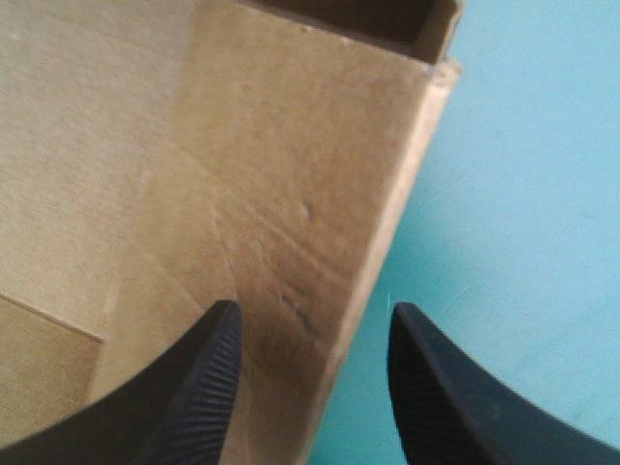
Given 30 centimeters, is pixel (581, 25) nearer the camera than that?
yep

Is the separation between pixel (402, 284) and the camera under 10 centimeters?
nope

Please tell me the depth of pixel (449, 444) as seen from the camera.
7.6 centimeters

Depth reading at pixel (422, 418)?
9.2 centimeters

Given 10 centimeters, is pixel (429, 150) nearer the camera than that?
nope

What is the depth value of pixel (466, 368)?
8.8 centimeters

